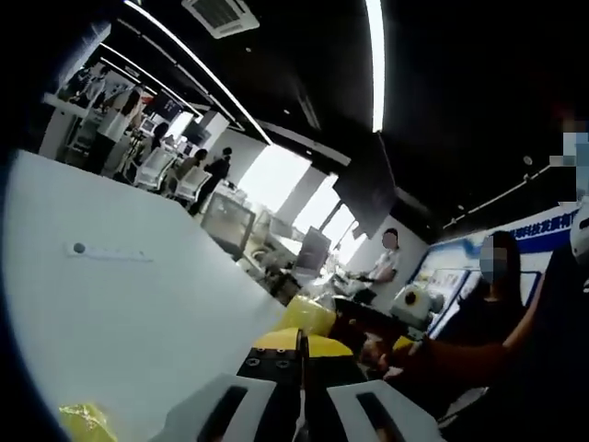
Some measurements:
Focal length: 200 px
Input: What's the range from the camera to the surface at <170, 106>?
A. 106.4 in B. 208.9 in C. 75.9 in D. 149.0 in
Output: C
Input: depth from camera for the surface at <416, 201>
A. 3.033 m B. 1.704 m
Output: A
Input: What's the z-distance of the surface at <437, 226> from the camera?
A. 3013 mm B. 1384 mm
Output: A
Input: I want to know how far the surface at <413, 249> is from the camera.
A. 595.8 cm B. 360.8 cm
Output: B
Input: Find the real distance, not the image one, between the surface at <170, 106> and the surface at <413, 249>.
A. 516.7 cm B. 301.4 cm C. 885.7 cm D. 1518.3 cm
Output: A
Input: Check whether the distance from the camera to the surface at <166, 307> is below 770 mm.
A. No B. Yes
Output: B
